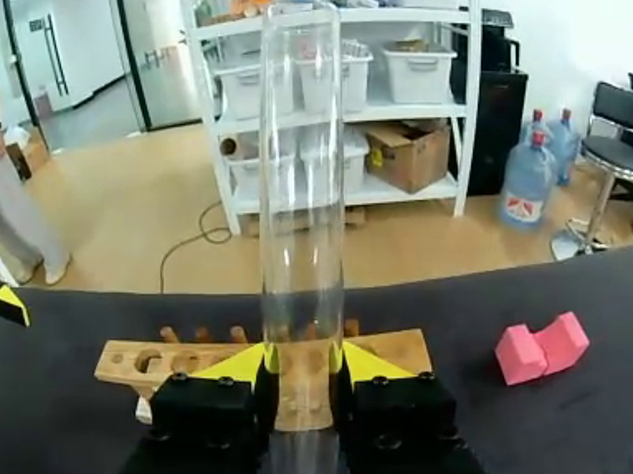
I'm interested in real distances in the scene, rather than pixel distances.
Measure the straight-line distance from pixel (162, 319) to pixel (242, 38).
=> 1.64 m
Let me know the depth of pixel (389, 137).
=> 1.43 m
Measure the straight-line distance from pixel (389, 137) to pixel (404, 327).
=> 1.23 m
I'd like the distance from the camera to pixel (187, 147).
=> 2.70 m
